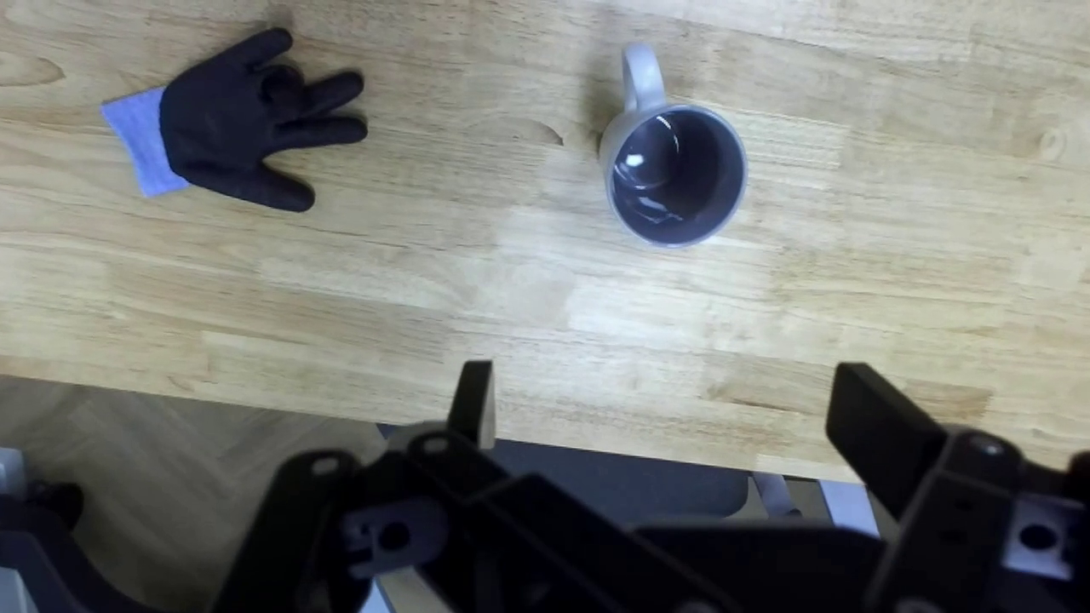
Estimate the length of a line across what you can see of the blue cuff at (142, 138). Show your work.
Physical size ≈ 7.3 cm
Edge pixels: (131, 96), (158, 194)
Size in the image = √((158 - 131)² + (194 - 96)²) = 102 px
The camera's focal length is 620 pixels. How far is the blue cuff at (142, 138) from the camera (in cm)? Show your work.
Distance = focal length × physical size / size in the image = 620 × 7.3 / 102 = 44.4 cm
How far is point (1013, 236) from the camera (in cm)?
52.3
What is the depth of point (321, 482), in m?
0.103
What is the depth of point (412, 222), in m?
0.509
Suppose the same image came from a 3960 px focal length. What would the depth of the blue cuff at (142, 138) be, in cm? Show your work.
Distance = focal length × physical size / size in the image = 3960 × 7.3 / 102 = 283.4 cm
